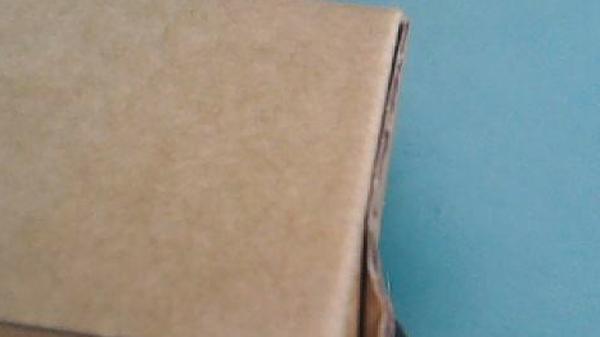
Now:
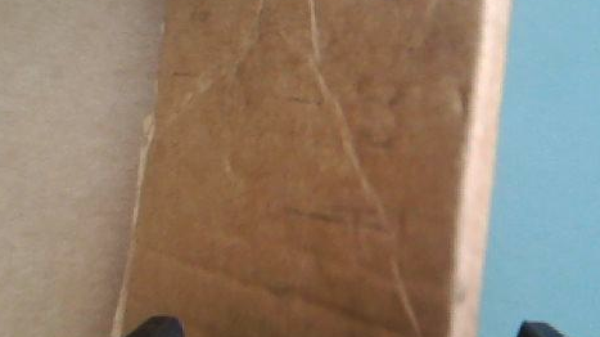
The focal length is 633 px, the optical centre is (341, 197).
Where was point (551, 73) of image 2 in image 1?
[525, 26]
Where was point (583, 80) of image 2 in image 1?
[550, 30]
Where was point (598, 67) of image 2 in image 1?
[561, 19]
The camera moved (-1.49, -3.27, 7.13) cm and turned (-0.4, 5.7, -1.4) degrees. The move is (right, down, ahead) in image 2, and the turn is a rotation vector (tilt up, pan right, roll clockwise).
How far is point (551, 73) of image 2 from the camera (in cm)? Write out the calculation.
Same point in image 1: (525, 26)
Lens distortion: small
Corrected for the turn = (525, 26) rotated by (0.4, -5.7, 1.4) degrees = (463, 29)
Parallax in x = 463 - 551 = -88 px
Pixels from centre = 463 - 341 = 122 px
Depth = (focal length * move right - pixels from centre * move ahead) / parallax = (633 * (-1.49) - 122 * 7.13) / (-88) = (-943.17 - 869.86) / (-88) = -1813.03 / (-88) = 20.6 cm
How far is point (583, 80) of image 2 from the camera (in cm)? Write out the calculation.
Same point in image 1: (550, 30)
Lens distortion: small
Corrected for the turn = (550, 30) rotated by (0.4, -5.7, 1.4) degrees = (486, 34)
Parallax in x = 486 - 583 = -97 px
Pixels from centre = 486 - 341 = 145 px
Depth = (focal length * move right - pixels from centre * move ahead) / parallax = (633 * (-1.49) - 145 * 7.13) / (-97) = (-943.17 - 1033.85) / (-97) = -1977.02 / (-97) = 20.4 cm
